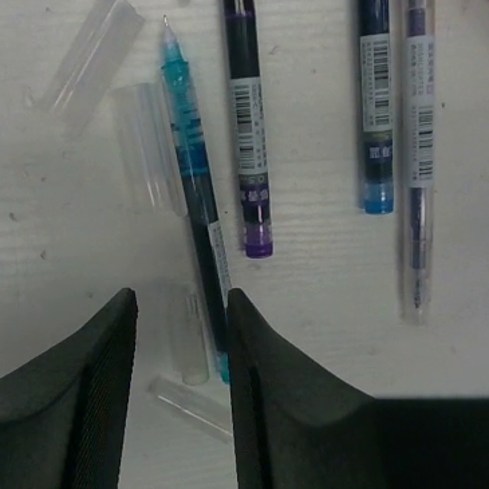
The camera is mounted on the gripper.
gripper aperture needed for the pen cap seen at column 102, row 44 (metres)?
0.015 m
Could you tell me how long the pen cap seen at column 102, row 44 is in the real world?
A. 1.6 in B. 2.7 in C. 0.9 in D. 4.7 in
A
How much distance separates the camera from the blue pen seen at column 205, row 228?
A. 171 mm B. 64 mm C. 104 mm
A
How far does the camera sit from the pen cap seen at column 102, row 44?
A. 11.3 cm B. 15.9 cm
B
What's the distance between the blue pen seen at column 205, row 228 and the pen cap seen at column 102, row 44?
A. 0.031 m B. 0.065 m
B
